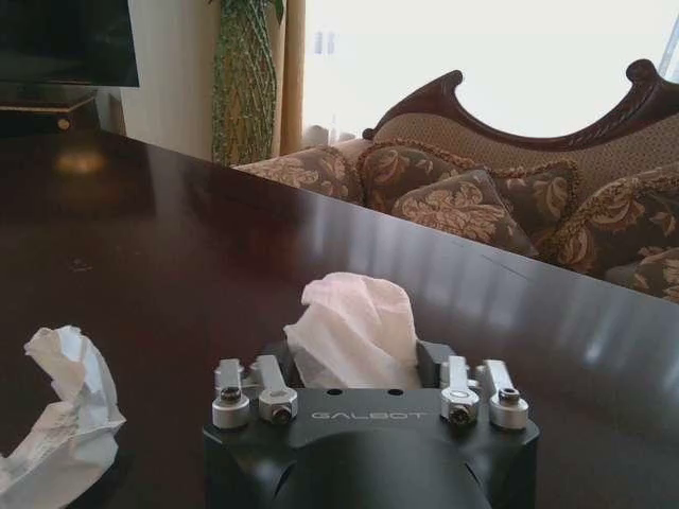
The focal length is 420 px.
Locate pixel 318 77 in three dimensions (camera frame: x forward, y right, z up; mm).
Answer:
(2462, -93, 1068)

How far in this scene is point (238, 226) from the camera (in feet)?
1.18

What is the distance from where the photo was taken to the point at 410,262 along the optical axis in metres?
0.32

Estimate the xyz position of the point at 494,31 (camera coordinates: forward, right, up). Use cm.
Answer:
(184.6, 72.0, 101.5)

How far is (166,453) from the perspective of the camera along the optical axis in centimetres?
16.4

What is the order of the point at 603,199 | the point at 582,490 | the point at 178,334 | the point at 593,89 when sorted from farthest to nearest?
the point at 593,89, the point at 603,199, the point at 178,334, the point at 582,490

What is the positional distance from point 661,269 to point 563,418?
988mm

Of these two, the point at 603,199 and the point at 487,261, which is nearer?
the point at 487,261

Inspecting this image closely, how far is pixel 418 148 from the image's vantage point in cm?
141.9

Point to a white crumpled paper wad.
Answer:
[350, 330]

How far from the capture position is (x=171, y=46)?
7.757ft

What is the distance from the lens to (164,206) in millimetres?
391

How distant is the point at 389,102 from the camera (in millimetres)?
2232

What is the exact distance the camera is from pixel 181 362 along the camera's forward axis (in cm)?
21.0

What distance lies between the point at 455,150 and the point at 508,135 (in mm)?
181

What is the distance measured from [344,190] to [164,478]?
1284 millimetres

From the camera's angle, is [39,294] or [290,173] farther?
[290,173]

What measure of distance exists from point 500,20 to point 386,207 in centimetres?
111.4
